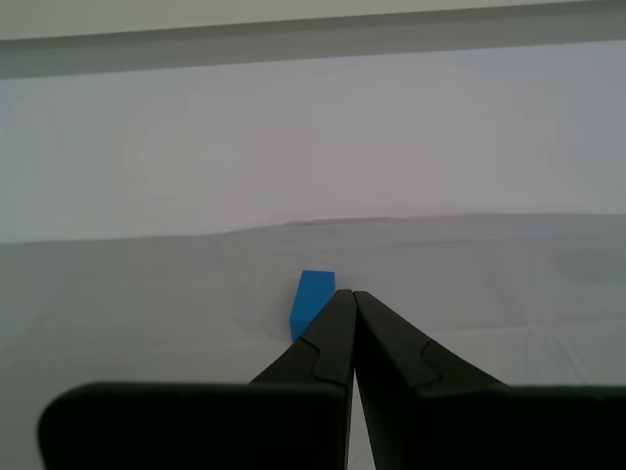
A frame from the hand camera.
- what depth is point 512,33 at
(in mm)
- Its depth is about 422 mm.
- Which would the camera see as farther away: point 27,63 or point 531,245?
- I think point 531,245.
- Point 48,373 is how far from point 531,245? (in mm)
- Best guess: 623 mm.
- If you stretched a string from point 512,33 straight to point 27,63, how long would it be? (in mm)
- Close to 568 mm.
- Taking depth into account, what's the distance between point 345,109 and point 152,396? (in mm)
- Just about 481 mm.
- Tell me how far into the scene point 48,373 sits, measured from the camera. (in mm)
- I'd estimate 412 mm.
